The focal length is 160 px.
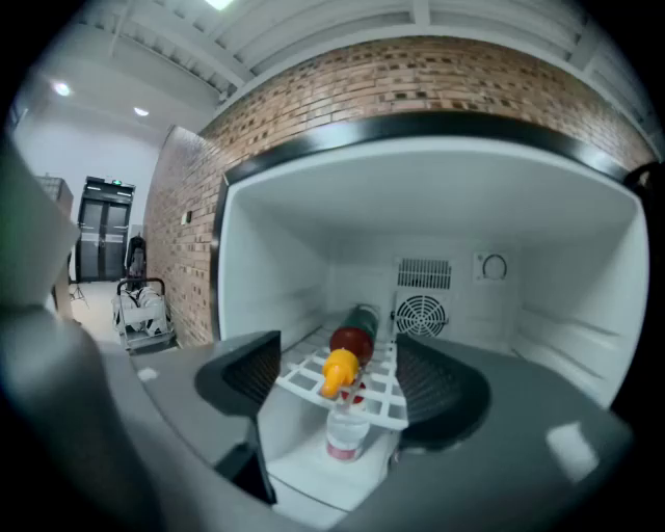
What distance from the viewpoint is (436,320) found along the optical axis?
221 mm

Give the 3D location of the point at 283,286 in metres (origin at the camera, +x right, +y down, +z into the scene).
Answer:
(-0.065, 0.032, 0.191)

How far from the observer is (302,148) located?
91 mm

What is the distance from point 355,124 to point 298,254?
17.0 cm

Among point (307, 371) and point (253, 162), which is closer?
point (253, 162)

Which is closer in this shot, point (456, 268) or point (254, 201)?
point (254, 201)

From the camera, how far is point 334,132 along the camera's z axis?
82mm

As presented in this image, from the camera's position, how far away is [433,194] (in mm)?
104

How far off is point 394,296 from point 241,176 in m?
0.273

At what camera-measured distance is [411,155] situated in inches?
2.72

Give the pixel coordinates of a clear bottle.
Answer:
(347, 431)

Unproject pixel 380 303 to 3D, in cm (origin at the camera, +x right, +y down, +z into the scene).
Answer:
(8.2, 7.7, 27.0)

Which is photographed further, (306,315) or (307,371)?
(306,315)

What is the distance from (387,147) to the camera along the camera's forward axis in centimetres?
7.1

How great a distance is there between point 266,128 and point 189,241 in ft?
3.366

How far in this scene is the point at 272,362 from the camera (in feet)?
0.256

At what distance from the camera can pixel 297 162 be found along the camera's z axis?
0.309 feet

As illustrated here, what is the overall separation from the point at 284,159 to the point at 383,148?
0.069 meters
